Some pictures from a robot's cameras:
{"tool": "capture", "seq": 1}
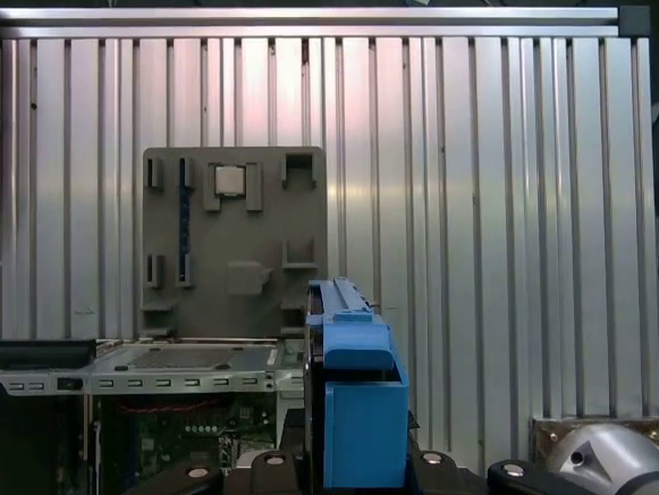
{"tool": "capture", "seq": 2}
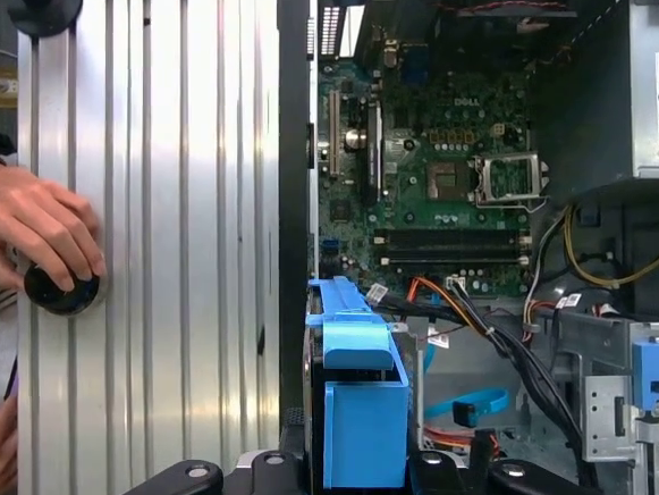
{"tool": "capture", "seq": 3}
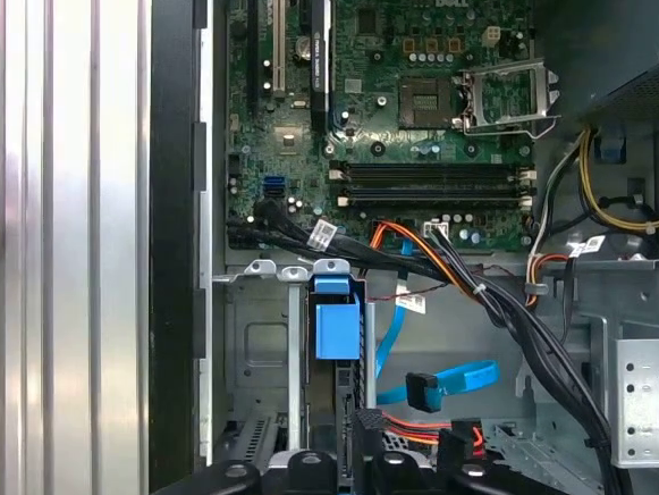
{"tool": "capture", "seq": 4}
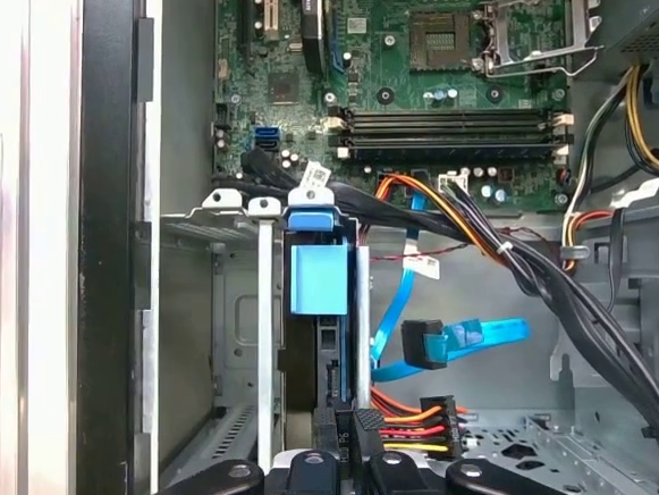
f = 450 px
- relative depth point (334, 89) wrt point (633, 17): 2.3 inches
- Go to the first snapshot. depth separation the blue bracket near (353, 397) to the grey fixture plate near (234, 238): 15.9 inches
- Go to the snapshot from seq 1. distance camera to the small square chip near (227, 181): 19.9 inches
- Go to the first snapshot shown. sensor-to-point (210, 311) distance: 20.0 inches
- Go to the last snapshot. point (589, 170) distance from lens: 12.0 inches
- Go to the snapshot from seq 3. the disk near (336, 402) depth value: 8.6 inches
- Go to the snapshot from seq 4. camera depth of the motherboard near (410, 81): 12.4 inches
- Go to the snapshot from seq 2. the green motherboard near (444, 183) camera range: 18.5 inches
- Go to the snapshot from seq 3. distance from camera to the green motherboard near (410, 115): 14.3 inches
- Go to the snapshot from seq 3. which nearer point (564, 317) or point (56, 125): point (564, 317)
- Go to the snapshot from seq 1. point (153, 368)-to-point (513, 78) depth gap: 7.7 inches
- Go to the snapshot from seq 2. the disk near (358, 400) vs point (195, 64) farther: point (195, 64)
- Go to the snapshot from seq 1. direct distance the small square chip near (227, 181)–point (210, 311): 5.9 inches
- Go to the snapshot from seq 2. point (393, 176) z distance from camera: 18.4 inches
